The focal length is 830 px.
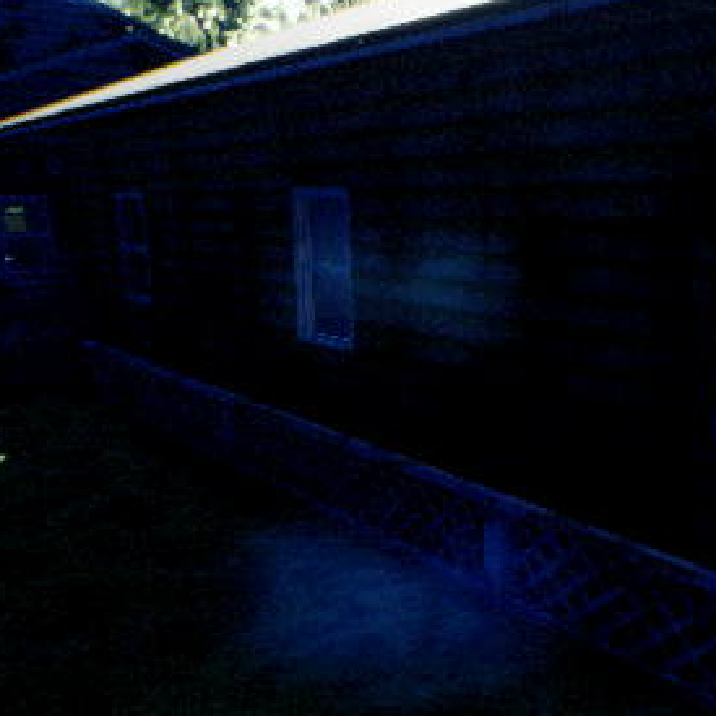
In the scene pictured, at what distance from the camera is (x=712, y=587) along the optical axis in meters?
5.18

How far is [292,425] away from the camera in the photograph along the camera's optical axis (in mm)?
9332

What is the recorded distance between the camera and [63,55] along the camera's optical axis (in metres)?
16.9

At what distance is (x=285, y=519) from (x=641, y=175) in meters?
5.57

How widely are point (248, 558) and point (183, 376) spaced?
13.4 feet

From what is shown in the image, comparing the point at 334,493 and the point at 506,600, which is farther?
the point at 334,493

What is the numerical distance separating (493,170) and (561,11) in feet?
7.28

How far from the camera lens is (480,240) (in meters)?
6.70

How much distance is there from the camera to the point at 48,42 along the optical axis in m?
26.7

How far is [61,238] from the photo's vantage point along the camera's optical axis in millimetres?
17808

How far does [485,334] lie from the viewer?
678cm

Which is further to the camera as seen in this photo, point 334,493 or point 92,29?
point 92,29

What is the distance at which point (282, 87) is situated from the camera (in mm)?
8267

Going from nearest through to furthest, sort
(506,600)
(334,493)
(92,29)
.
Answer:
(506,600), (334,493), (92,29)

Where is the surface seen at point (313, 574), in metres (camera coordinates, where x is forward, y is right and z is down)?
(7.90, -0.40, 2.10)

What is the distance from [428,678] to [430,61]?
4.75 metres

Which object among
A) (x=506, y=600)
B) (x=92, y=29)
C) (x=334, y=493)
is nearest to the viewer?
(x=506, y=600)

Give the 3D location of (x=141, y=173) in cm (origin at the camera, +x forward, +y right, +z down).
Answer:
(1199, -294, -251)

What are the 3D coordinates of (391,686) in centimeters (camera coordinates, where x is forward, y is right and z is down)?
(599, 27, 245)

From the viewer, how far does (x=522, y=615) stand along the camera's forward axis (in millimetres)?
6923

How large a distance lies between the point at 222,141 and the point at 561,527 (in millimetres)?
6149

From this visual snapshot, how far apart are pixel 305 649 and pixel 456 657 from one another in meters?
1.21
